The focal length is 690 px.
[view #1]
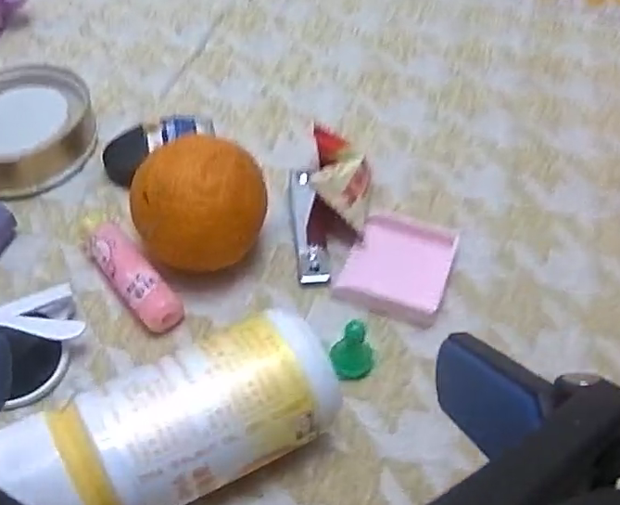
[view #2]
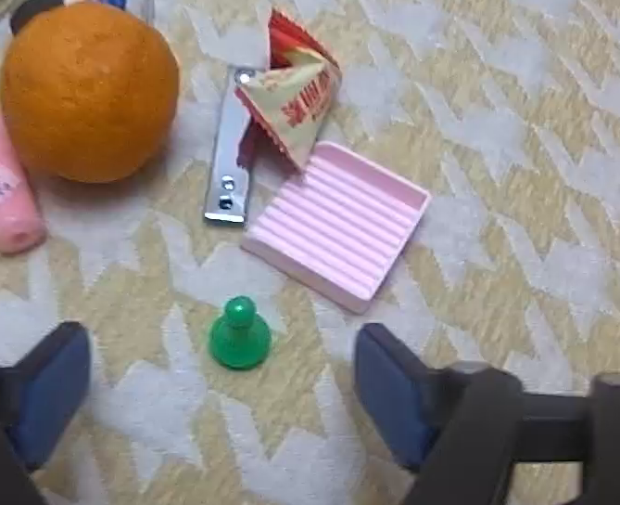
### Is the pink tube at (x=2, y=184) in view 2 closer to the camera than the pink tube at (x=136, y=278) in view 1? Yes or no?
yes

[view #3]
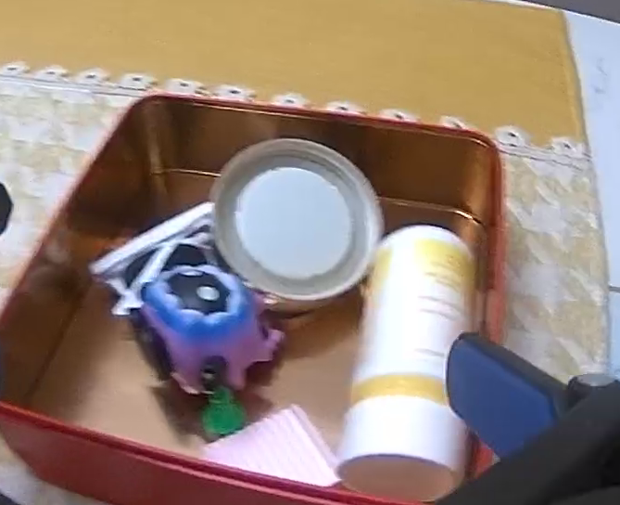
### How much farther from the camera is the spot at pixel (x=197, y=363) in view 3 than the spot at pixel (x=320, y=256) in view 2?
2.1 in

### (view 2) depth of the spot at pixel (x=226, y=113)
8.7 in

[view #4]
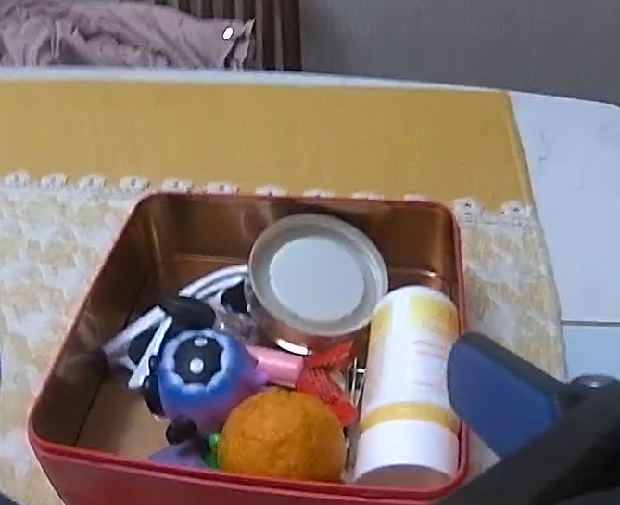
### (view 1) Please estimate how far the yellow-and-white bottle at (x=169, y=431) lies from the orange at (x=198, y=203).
3.5 in

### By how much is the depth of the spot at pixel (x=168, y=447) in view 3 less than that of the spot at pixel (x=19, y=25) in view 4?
30.4 in

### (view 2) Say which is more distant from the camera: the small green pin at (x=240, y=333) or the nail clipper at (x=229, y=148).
the nail clipper

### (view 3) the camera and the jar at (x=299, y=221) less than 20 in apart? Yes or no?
yes

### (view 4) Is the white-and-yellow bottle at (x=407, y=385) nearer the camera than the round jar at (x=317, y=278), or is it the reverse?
the white-and-yellow bottle

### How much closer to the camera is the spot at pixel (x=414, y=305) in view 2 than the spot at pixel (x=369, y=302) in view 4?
6.6 in

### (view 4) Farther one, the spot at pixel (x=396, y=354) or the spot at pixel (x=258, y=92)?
the spot at pixel (x=258, y=92)

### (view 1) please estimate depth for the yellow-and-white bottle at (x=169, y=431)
7.4 in

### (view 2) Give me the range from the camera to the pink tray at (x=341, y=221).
8.1 in

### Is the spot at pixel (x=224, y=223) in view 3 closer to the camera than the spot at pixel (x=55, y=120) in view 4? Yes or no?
yes

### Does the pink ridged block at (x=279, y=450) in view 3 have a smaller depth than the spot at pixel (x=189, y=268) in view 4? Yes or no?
yes

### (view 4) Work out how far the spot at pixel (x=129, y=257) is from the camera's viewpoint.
14.8 in

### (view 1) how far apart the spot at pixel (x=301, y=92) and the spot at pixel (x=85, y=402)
8.6 in

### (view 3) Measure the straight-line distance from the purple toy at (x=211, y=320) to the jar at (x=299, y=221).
2.8 in

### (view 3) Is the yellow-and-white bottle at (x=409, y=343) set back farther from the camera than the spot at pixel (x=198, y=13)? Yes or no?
no

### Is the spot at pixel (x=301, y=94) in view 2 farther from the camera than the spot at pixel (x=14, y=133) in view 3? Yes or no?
no

